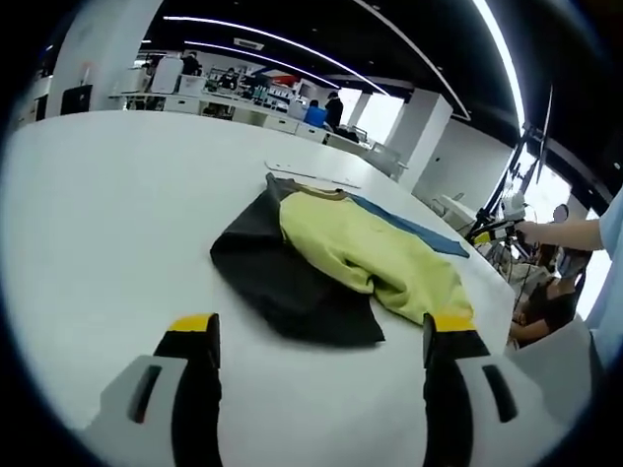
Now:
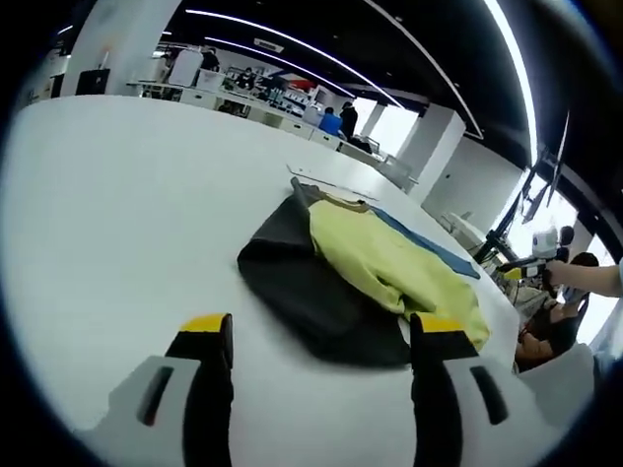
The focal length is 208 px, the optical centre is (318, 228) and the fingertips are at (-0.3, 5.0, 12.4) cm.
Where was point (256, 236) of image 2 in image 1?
[228, 229]
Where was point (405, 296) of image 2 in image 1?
[375, 276]
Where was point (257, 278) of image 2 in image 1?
[229, 268]
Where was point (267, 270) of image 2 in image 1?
[238, 260]
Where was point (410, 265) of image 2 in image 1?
[388, 248]
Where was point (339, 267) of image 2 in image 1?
[305, 253]
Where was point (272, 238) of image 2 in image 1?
[243, 231]
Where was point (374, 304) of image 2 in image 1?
[339, 286]
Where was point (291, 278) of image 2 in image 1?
[259, 266]
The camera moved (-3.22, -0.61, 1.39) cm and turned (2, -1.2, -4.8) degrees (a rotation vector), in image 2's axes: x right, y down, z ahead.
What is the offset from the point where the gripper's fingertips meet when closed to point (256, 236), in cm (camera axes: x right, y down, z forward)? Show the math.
Same point in image 1: (228, 229)
Lens distortion: too large to triangulate
Depth by eye ≈ 19.5 cm
Right of the camera ≈ -6.1 cm
Down from the camera ≈ 0.7 cm
Offset = (right, down, depth) - fingertips = (-6.1, 0.7, 19.5) - (-0.3, 5.0, 12.4) = (-5.8, -4.3, 7.1) cm
If I closed now, would that point be between the fingertips? no
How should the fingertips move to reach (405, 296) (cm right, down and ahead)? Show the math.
Same point in image 1: (375, 276)
Lens distortion: too large to triangulate
Depth by eye ≈ 21.0 cm
Right of the camera ≈ 9.7 cm
Down from the camera ≈ 7.6 cm
Offset = (right, down, depth) - fingertips = (9.7, 7.6, 21.0) - (-0.3, 5.0, 12.4) = (10.0, 2.6, 8.6) cm
If I closed now, would that point be between the fingertips? no
